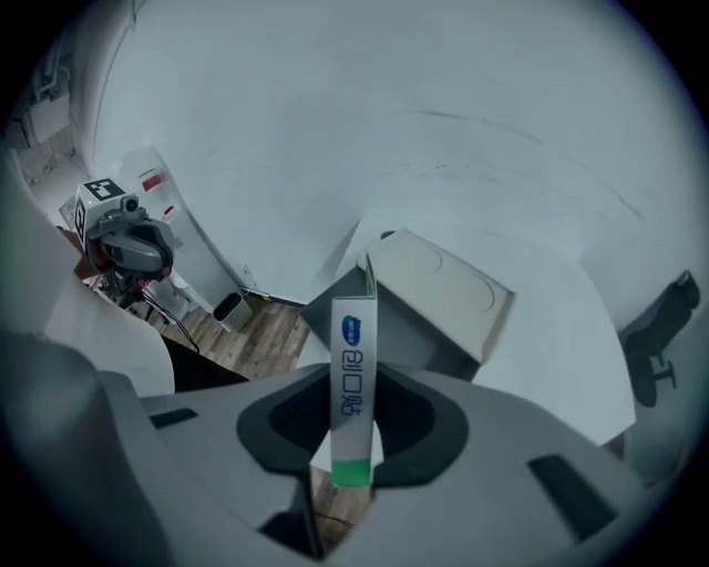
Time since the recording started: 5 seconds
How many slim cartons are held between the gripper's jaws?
Just one
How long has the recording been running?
The recording has been running for 5 seconds.
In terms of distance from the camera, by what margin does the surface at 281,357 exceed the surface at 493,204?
That's about 59.5 cm.
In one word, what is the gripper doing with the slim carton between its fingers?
Holding
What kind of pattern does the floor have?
The floor has a wood-plank pattern.
